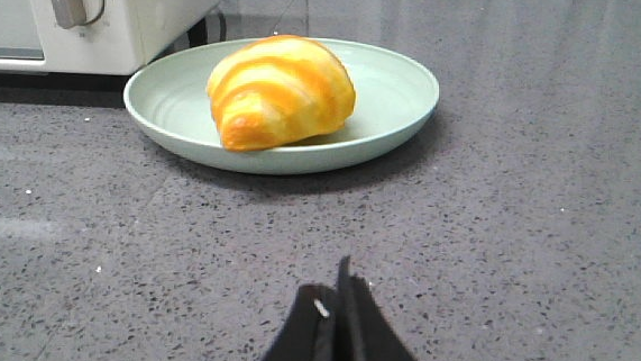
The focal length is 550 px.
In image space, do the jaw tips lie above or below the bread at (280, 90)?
Below

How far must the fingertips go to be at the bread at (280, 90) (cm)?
17 cm

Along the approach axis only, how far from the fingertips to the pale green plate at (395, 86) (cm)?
29 cm

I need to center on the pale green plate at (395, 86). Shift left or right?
Right

